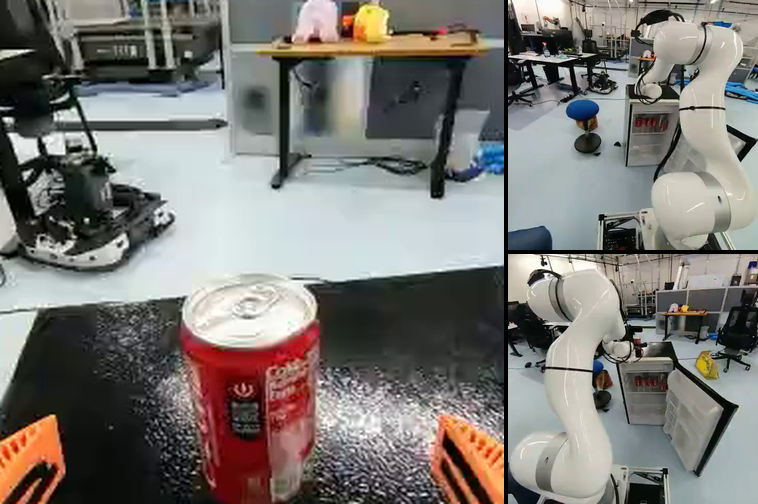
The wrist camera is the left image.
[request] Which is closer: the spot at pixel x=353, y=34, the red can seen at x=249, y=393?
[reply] the red can seen at x=249, y=393
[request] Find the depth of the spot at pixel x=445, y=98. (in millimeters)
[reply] ~2866 mm
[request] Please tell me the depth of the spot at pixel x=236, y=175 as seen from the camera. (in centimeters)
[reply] ~300.9 cm
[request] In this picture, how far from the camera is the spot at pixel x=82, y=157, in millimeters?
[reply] ~2084 mm
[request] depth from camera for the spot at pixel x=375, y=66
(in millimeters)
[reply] ~2881 mm
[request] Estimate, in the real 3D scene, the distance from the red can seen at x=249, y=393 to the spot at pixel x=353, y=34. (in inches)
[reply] ~105.6 in
